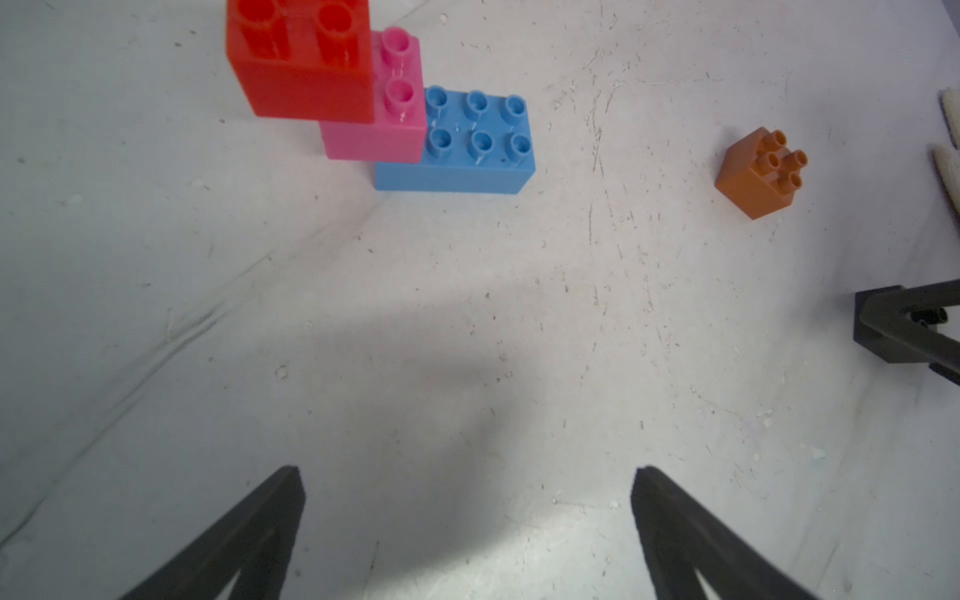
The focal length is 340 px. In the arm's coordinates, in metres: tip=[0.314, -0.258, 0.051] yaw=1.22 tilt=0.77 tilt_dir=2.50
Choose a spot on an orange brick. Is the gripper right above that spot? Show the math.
Orange brick: at (762, 173)
Spot straight below the gripper: (448, 464)
Offset right in the image ≈ 0.161 m
Offset up in the image ≈ 0.128 m
Image right, in the arm's axes = (cos(yaw), sin(yaw)) = (cos(1.22), sin(1.22)) = (0.344, 0.939)
Image up, in the arm's axes = (-sin(yaw), cos(yaw)) = (-0.939, 0.344)
Move = offset right × image right + offset up × image up = 0.161 × (0.344, 0.939) + 0.128 × (-0.939, 0.344) = (-0.065, 0.195) m
Goal = tip + move = (0.314, -0.258) + (-0.065, 0.195) = (0.249, -0.063) m
Distance to move = √((-0.065)² + 0.195²) = 0.206 m
Lined up (within 0.02 m)? 0.206 ≥ 0.02, so no
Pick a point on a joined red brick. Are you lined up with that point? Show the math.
Joined red brick: at (301, 62)
Spot straight below the gripper: (448, 464)
Offset right in the image ≈ -0.050 m
Offset up in the image ≈ 0.093 m
Image right, in the arm's axes = (cos(yaw), sin(yaw)) = (cos(1.22), sin(1.22)) = (0.344, 0.939)
Image up, in the arm's axes = (-sin(yaw), cos(yaw)) = (-0.939, 0.344)
Move = offset right × image right + offset up × image up = -0.050 × (0.344, 0.939) + 0.093 × (-0.939, 0.344) = (-0.105, -0.015) m
Goal = tip + move = (0.314, -0.258) + (-0.105, -0.015) = (0.209, -0.273) m
Distance to move = √((-0.105)² + (-0.015)²) = 0.106 m
Lined up (within 0.02 m)? 0.106 ≥ 0.02, so no
